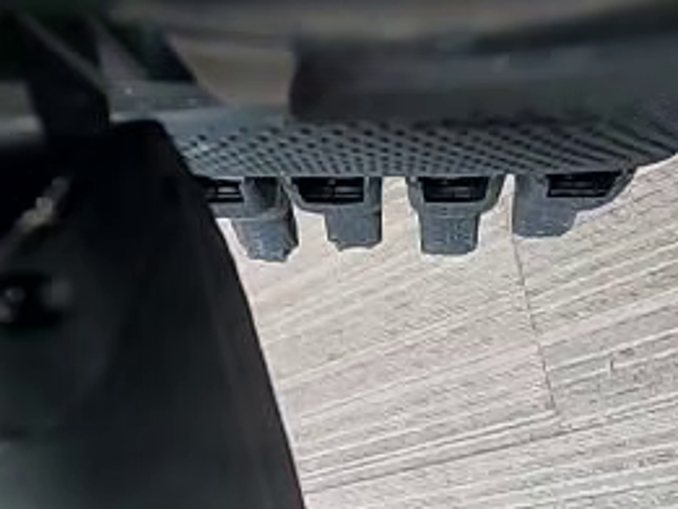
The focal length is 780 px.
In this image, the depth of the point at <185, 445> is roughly 54 mm.
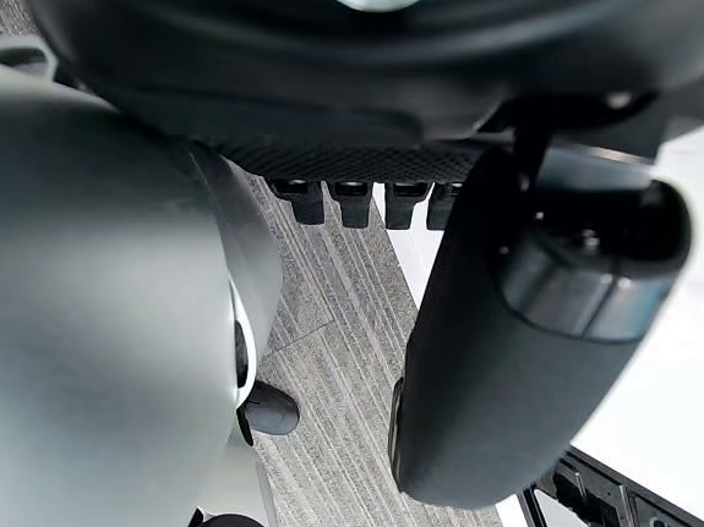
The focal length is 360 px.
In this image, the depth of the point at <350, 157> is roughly 83 mm.
